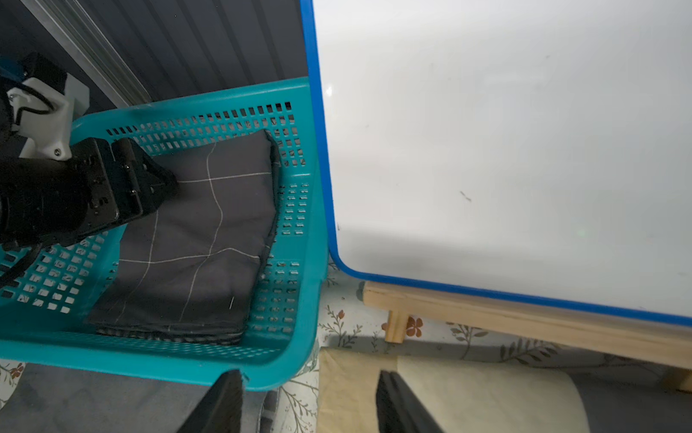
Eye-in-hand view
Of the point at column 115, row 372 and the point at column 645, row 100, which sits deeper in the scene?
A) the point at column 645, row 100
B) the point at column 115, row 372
B

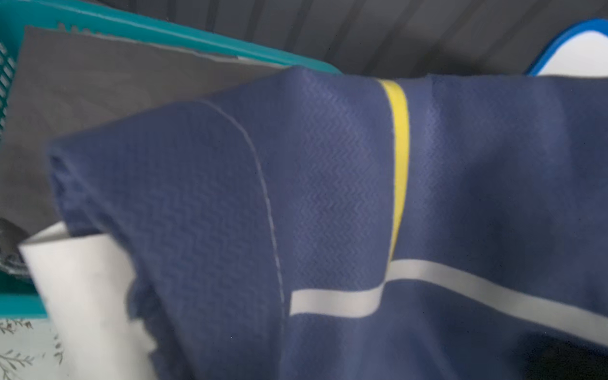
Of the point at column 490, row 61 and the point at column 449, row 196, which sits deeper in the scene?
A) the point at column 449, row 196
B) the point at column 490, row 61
B

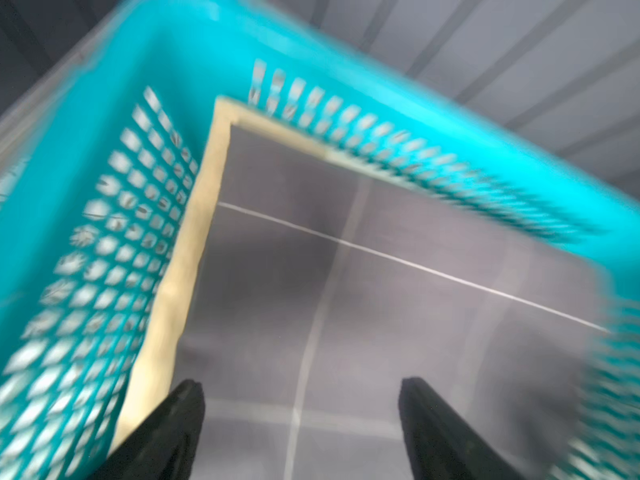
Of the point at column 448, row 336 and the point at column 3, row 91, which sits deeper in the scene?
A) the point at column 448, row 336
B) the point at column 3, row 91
B

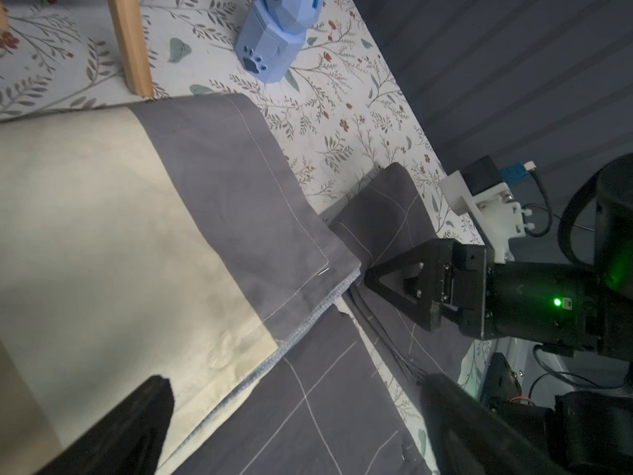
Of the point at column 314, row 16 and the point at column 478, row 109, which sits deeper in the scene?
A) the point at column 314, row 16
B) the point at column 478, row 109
B

